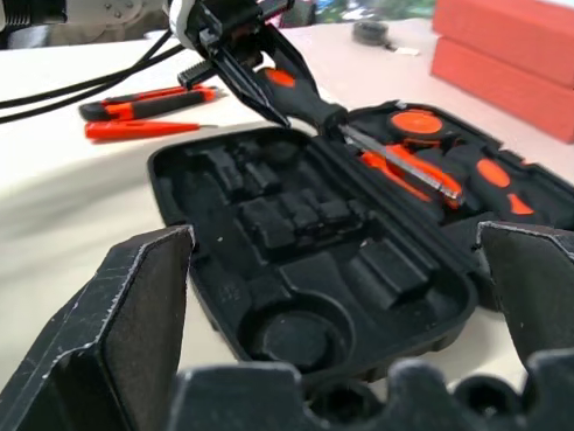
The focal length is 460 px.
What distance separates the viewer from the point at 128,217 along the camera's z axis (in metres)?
0.35

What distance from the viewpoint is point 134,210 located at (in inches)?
14.07

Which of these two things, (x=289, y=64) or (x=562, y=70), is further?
(x=562, y=70)

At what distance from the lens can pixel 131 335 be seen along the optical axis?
0.215ft

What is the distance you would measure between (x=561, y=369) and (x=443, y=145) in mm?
381

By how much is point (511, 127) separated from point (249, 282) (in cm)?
39.8

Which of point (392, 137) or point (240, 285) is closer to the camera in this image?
point (240, 285)

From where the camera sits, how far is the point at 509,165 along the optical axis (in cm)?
37.7

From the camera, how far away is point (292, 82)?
1.134 ft

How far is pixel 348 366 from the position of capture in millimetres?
222

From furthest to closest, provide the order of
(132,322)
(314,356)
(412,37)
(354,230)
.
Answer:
(412,37) → (354,230) → (314,356) → (132,322)

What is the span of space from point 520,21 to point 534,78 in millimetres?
63

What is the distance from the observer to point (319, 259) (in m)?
0.29

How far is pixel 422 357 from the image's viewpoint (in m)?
0.25

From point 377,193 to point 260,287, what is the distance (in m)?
0.11

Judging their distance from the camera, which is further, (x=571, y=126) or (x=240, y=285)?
(x=571, y=126)

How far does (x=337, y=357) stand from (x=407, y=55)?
585 mm

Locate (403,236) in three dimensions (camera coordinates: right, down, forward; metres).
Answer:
(0.077, 0.014, 0.297)

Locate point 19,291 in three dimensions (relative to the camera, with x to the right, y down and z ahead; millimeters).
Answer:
(-163, 46, 281)

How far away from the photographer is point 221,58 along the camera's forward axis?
33.4 cm

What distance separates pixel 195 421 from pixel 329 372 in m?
0.19

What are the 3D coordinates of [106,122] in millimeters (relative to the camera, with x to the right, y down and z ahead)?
(-172, -90, 447)

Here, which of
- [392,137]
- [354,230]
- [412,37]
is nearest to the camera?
[354,230]
